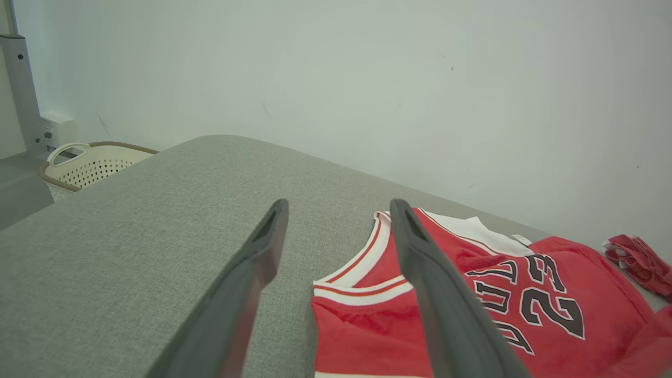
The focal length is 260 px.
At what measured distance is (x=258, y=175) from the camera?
34.9 cm

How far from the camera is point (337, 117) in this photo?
1.972ft

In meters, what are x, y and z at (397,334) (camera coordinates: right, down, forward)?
(0.046, 0.113, 0.185)

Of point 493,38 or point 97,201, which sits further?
point 493,38

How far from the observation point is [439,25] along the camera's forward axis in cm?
51.4

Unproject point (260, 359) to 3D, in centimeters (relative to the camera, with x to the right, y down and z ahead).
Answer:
(-4.8, 11.7, 16.5)

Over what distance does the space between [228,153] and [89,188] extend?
169 mm

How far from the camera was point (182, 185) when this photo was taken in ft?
0.97

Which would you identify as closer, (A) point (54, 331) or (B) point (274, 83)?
(A) point (54, 331)

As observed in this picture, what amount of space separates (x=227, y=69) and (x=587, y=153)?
865 mm

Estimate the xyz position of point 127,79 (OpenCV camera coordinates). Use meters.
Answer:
(-0.508, -0.250, 0.613)

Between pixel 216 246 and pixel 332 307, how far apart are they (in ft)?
0.38

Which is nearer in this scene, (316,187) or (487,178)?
(316,187)

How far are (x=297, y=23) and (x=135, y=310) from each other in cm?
56.2

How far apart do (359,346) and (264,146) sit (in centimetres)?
36.3

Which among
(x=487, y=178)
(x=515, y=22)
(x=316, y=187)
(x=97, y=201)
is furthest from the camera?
(x=487, y=178)

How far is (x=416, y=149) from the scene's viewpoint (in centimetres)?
61.4

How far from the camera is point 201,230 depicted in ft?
0.79

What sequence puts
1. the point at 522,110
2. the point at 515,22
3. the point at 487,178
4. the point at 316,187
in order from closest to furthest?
1. the point at 316,187
2. the point at 515,22
3. the point at 522,110
4. the point at 487,178

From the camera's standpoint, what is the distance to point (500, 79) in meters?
0.54

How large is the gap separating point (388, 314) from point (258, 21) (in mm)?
598

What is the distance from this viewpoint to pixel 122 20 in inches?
22.09

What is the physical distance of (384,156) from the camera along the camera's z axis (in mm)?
627
